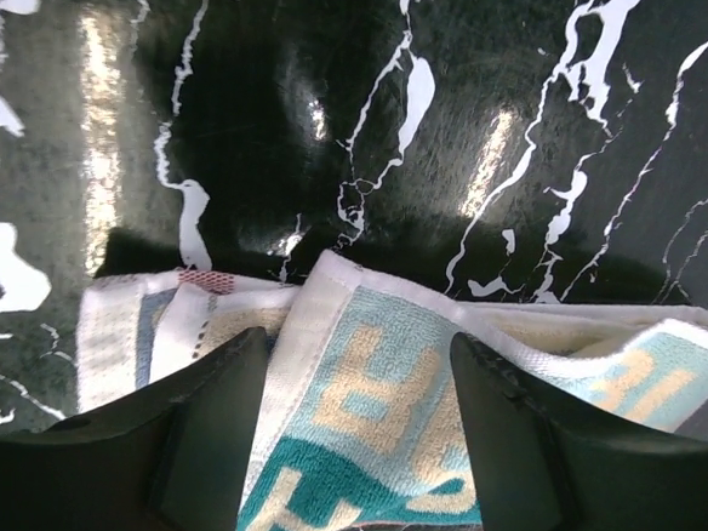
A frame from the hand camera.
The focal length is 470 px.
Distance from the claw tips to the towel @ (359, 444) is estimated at 1.6 inches.
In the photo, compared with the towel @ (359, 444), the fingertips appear higher.
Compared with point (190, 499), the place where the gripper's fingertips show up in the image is higher.
